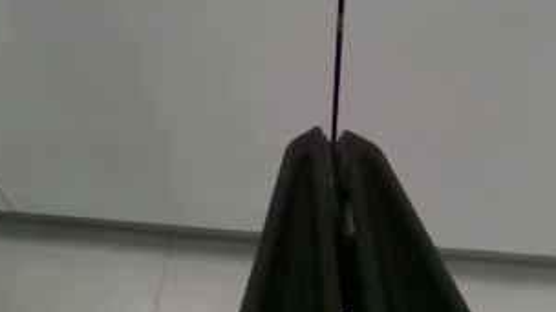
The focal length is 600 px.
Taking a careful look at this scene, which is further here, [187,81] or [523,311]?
[523,311]

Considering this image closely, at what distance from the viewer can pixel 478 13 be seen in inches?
15.72

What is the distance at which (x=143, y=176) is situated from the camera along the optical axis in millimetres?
604

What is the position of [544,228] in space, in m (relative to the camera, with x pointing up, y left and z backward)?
(-0.072, -0.258, -0.574)

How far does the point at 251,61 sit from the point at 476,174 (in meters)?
0.224

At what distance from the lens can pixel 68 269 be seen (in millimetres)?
765

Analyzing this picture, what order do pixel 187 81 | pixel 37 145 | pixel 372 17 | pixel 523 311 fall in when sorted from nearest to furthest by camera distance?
pixel 372 17 → pixel 187 81 → pixel 37 145 → pixel 523 311

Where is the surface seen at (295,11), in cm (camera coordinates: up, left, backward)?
(10.0, -1.2, -42.0)

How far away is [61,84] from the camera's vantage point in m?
0.517

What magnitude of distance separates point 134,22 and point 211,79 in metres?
0.073

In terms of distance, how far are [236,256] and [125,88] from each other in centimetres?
32.5

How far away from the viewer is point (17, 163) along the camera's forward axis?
62.4cm

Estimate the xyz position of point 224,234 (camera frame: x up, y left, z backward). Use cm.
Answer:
(-10.2, 6.9, -77.4)

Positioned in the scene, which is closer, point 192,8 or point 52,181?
point 192,8

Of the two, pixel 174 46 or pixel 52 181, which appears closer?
pixel 174 46

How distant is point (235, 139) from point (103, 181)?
17.1cm

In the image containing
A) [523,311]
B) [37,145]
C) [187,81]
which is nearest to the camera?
[187,81]

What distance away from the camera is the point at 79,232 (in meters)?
0.800

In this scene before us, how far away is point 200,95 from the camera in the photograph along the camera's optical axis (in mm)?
501

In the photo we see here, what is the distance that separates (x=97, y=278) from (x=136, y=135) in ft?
0.919

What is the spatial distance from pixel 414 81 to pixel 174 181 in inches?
10.50

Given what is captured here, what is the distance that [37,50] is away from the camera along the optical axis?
1.609 feet

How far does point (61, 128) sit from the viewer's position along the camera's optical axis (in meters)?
0.565
